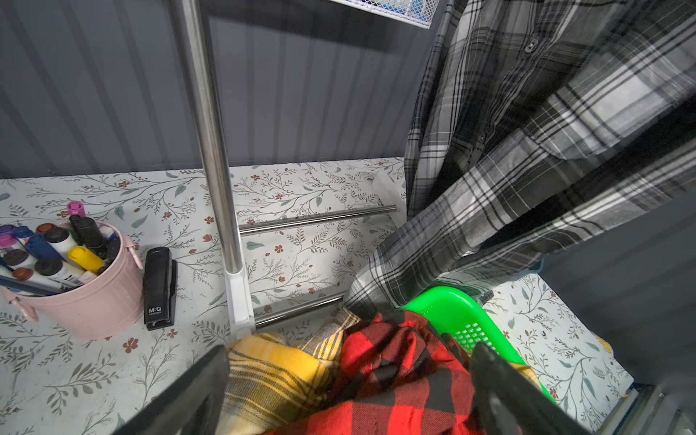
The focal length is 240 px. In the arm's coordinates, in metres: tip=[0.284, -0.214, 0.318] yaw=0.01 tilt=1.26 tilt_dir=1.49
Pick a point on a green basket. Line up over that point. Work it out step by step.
Green basket: at (463, 316)
Where the gripper would land: (293, 424)
Gap right in the image ≈ 0.248 m
Gap up in the image ≈ 0.135 m
Image right, in the arm's axes = (cos(yaw), sin(yaw)) = (cos(0.01), sin(0.01)) = (1.000, 0.010)
Image up, in the arm's axes = (-sin(yaw), cos(yaw)) = (-0.010, 1.000)
Move = gap right × image right + gap up × image up = 0.248 × (1.000, 0.010) + 0.135 × (-0.010, 1.000) = (0.247, 0.137) m
New position = tip + move = (0.284, -0.214) + (0.247, 0.137) = (0.531, -0.077) m
Distance to move = √(0.247² + 0.137²) = 0.282 m
Lined up before the move (within 0.02 m)? 0.282 ≥ 0.02, so no
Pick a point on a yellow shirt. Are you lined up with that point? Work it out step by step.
Yellow shirt: at (271, 372)
Where the gripper would land: (293, 424)
Gap right in the image ≈ -0.028 m
Gap up in the image ≈ 0.036 m
Image right, in the arm's axes = (cos(yaw), sin(yaw)) = (cos(0.01), sin(0.01)) = (1.000, 0.010)
Image up, in the arm's axes = (-sin(yaw), cos(yaw)) = (-0.010, 1.000)
Move = gap right × image right + gap up × image up = -0.028 × (1.000, 0.010) + 0.036 × (-0.010, 1.000) = (-0.028, 0.036) m
New position = tip + move = (0.284, -0.214) + (-0.028, 0.036) = (0.256, -0.178) m
Distance to move = √((-0.028)² + 0.036²) = 0.046 m
Lined up (within 0.02 m)? 0.046 ≥ 0.02, so no
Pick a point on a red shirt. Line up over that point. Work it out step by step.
Red shirt: at (395, 369)
Where the gripper would land: (293, 424)
Gap right in the image ≈ 0.089 m
Gap up in the image ≈ 0.038 m
Image right, in the arm's axes = (cos(yaw), sin(yaw)) = (cos(0.01), sin(0.01)) = (1.000, 0.010)
Image up, in the arm's axes = (-sin(yaw), cos(yaw)) = (-0.010, 1.000)
Move = gap right × image right + gap up × image up = 0.089 × (1.000, 0.010) + 0.038 × (-0.010, 1.000) = (0.089, 0.039) m
New position = tip + move = (0.284, -0.214) + (0.089, 0.039) = (0.373, -0.175) m
Distance to move = √(0.089² + 0.039²) = 0.097 m
Lined up before the move (within 0.02 m)? 0.097 ≥ 0.02, so no
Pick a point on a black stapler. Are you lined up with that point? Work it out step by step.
Black stapler: at (160, 286)
Where the gripper would land: (293, 424)
Gap right in the image ≈ -0.196 m
Gap up in the image ≈ 0.140 m
Image right, in the arm's axes = (cos(yaw), sin(yaw)) = (cos(0.01), sin(0.01)) = (1.000, 0.010)
Image up, in the arm's axes = (-sin(yaw), cos(yaw)) = (-0.010, 1.000)
Move = gap right × image right + gap up × image up = -0.196 × (1.000, 0.010) + 0.140 × (-0.010, 1.000) = (-0.197, 0.138) m
New position = tip + move = (0.284, -0.214) + (-0.197, 0.138) = (0.087, -0.076) m
Distance to move = √((-0.197)² + 0.138²) = 0.241 m
Lined up (within 0.02 m)? 0.241 ≥ 0.02, so no
